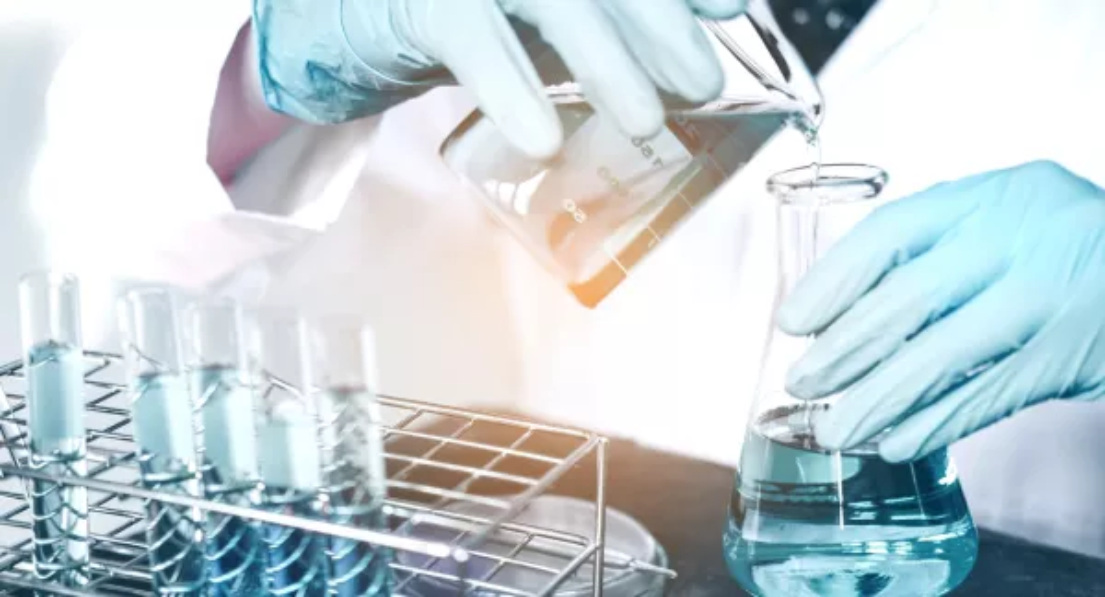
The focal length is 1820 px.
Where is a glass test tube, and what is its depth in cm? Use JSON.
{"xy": [56, 424], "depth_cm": 58.3}
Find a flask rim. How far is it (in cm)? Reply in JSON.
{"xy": [827, 183], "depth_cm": 58.7}
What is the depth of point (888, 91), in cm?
81.3
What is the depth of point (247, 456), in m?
0.56
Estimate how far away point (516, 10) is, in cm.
63.0
